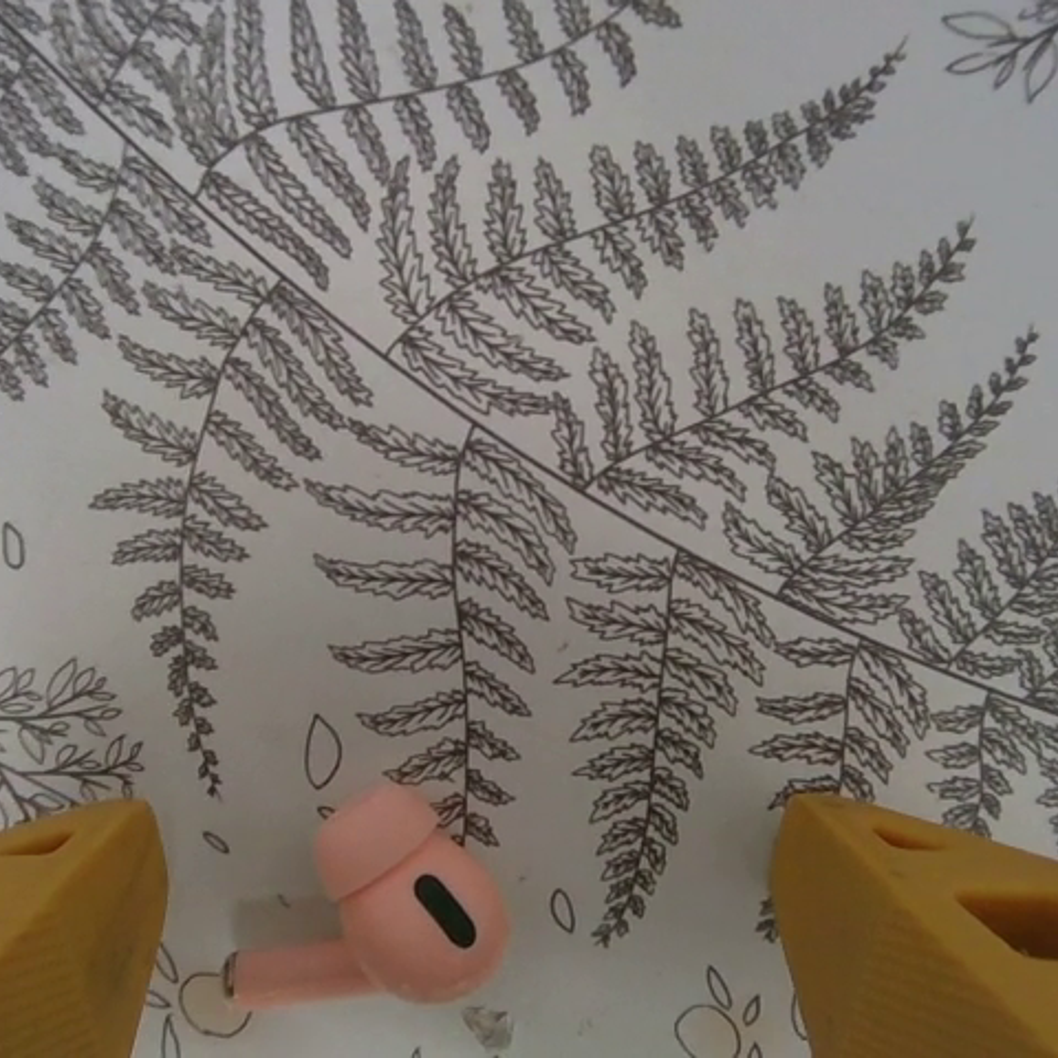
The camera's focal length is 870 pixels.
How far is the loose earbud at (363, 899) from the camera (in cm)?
9.3
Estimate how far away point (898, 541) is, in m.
0.089
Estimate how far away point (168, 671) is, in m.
0.095
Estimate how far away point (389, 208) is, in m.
0.087
